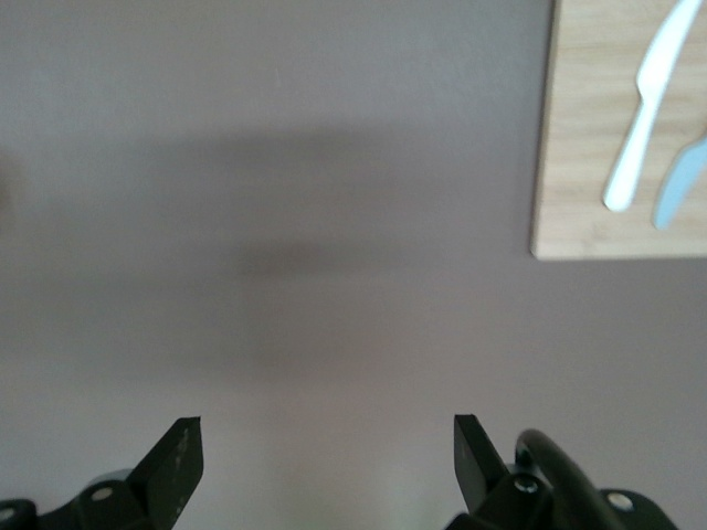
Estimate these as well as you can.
Looking at this frame, should the TCP go left to align with the wooden cutting board at (602, 38)?
(A) Yes
(B) No
Answer: (B) No
Homework: in the wrist camera image, how far above or below the gripper axis is the wooden cutting board at (602, 38)?
(A) down 0.22 m
(B) up 0.22 m
Answer: (B) up 0.22 m
how much further forward from the jaw tips to the wooden cutting board at (602, 38)
(A) 0.20 m
(B) 0.31 m
Answer: (A) 0.20 m
